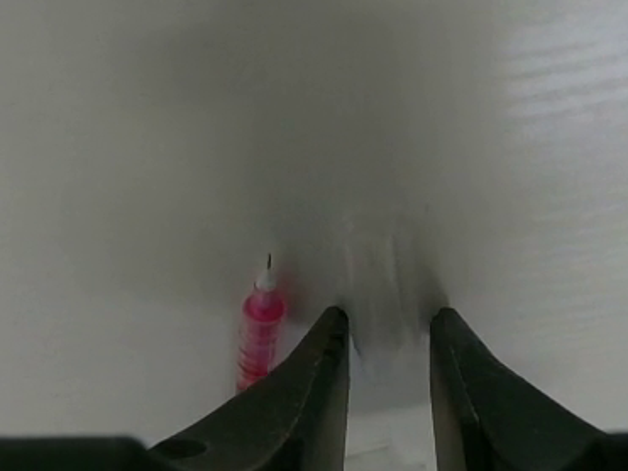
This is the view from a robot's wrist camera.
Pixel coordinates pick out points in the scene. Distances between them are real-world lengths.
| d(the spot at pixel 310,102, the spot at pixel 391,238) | 1.3in. |
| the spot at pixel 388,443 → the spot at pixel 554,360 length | 2.0in. |
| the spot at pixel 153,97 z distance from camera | 4.7in. |
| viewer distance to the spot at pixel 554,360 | 6.0in. |
